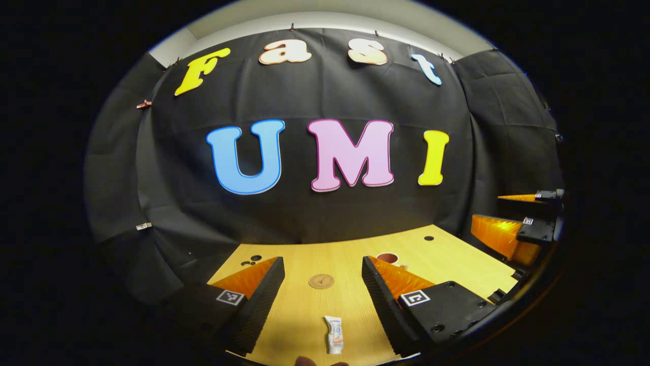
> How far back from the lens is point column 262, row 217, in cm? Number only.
66.5
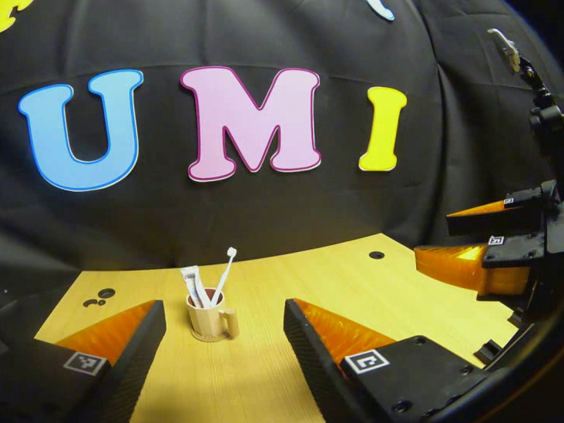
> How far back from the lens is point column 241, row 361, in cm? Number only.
39.3
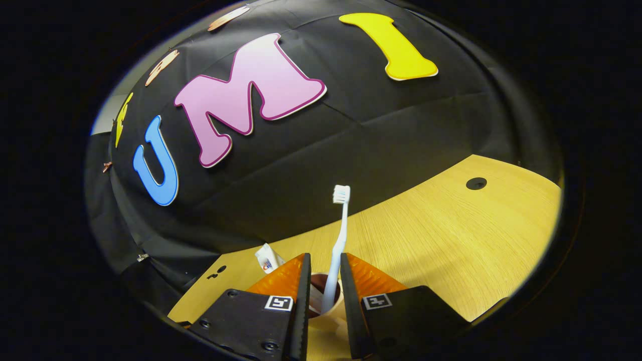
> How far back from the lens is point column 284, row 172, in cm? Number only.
34.2
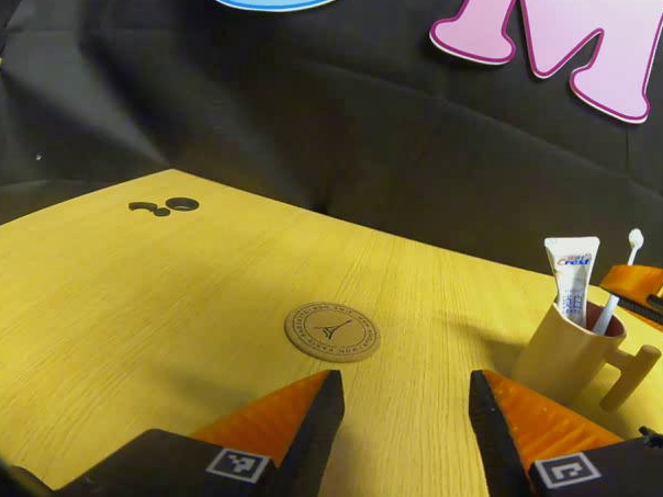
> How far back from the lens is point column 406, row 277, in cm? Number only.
46.3
